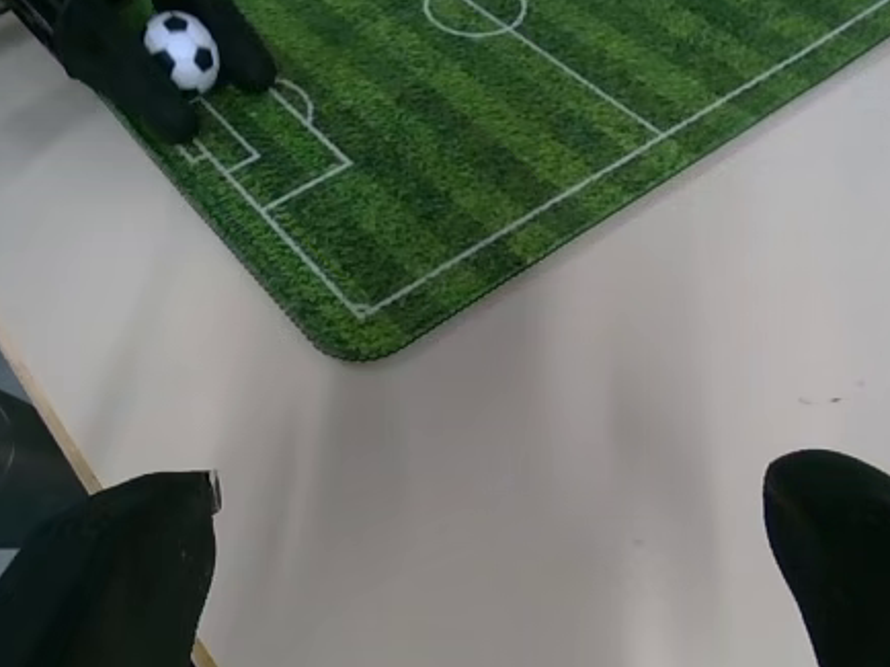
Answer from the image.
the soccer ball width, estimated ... 1.6 cm
